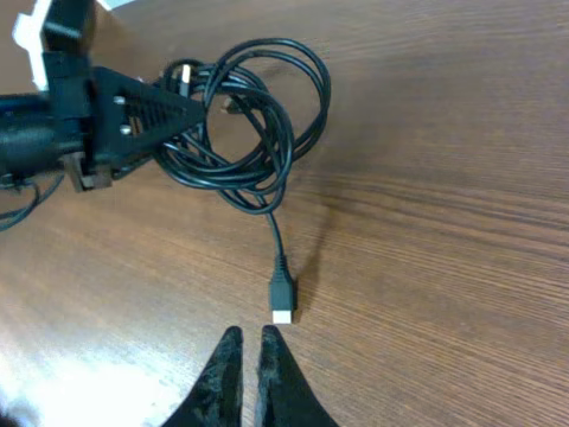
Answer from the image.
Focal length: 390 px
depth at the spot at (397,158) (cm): 31.7
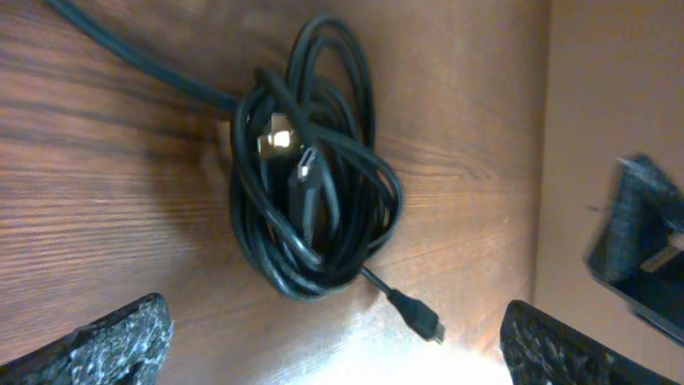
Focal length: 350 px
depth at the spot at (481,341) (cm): 47.1
